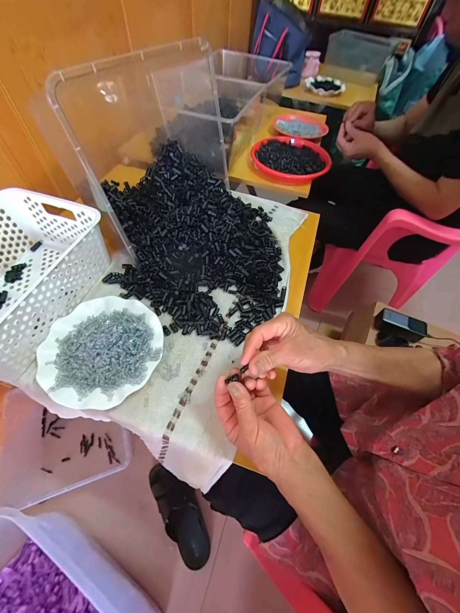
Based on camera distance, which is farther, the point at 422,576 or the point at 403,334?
the point at 403,334

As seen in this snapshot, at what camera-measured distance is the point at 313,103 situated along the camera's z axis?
3.754ft

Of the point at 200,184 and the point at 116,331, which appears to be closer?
the point at 116,331

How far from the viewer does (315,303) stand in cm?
106.1

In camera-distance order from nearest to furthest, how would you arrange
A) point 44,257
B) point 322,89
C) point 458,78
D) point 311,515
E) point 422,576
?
point 422,576 < point 311,515 < point 44,257 < point 458,78 < point 322,89

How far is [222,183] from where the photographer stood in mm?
566

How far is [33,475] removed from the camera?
2.291ft

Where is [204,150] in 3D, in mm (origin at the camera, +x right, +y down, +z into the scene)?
(-79, -475, 759)

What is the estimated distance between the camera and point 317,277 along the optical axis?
1.05m

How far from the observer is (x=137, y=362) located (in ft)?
1.26

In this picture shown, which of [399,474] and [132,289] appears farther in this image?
[132,289]

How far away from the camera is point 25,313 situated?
1.134ft

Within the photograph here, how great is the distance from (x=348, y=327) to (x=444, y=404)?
688 mm

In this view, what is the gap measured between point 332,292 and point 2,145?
1030 millimetres

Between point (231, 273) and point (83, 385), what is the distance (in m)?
0.32

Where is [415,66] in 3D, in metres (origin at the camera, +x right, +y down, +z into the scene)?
(1.005, -1.301, 1.353)

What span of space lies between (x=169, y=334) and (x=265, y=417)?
0.694 feet

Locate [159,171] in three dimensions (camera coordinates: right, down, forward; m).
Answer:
(-0.161, -0.306, 0.567)

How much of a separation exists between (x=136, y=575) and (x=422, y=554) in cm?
71.4

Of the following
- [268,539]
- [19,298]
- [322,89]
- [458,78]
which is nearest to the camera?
[268,539]

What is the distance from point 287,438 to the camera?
300 mm

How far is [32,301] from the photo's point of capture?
35.2 cm

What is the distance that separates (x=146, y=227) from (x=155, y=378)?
0.30m
